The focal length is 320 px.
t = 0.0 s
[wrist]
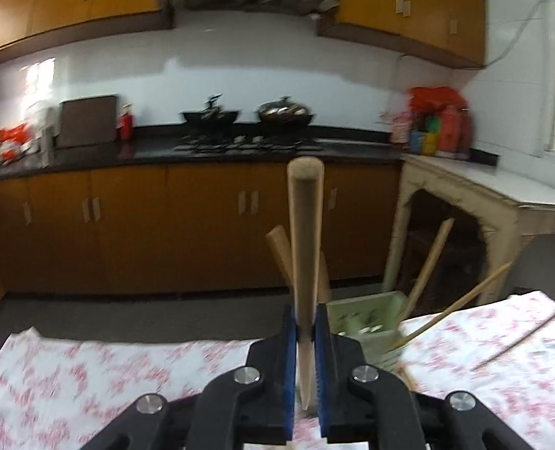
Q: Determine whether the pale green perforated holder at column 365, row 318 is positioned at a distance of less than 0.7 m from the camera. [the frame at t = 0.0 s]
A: yes
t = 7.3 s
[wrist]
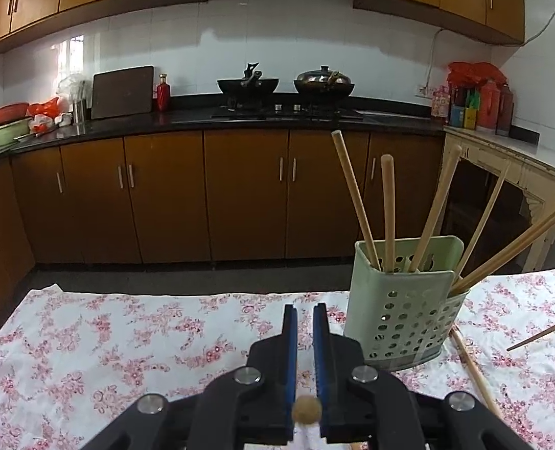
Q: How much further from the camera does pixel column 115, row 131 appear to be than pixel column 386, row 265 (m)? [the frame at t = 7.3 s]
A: My estimate is 1.02 m.
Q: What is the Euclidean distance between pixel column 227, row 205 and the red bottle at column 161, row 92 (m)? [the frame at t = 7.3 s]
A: About 0.84 m apart.
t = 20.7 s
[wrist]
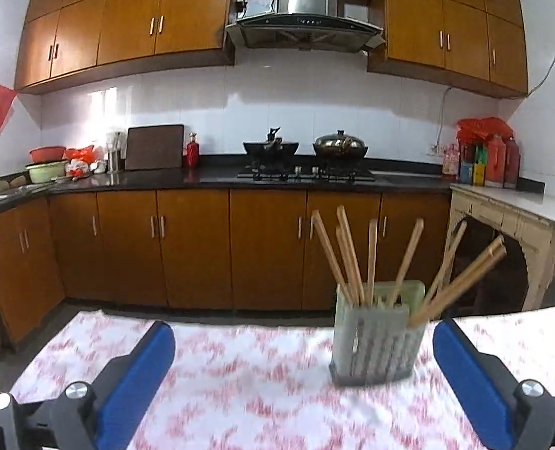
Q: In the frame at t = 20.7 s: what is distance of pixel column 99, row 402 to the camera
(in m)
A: Its depth is about 0.07 m.
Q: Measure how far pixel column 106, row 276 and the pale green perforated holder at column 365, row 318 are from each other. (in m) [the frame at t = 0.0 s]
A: The distance is about 1.48 m.
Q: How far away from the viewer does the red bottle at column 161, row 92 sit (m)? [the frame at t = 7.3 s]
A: Looks like 1.66 m.
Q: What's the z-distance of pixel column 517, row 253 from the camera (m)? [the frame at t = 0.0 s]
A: Estimated at 0.86 m.
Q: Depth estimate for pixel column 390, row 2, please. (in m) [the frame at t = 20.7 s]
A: Close to 1.43 m.
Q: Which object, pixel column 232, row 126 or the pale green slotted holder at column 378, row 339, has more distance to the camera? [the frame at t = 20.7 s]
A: Probably pixel column 232, row 126.
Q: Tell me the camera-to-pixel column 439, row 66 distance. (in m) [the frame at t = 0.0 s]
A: 1.94 m or so.
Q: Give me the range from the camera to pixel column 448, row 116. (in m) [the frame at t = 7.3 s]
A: I'd say 1.79 m.
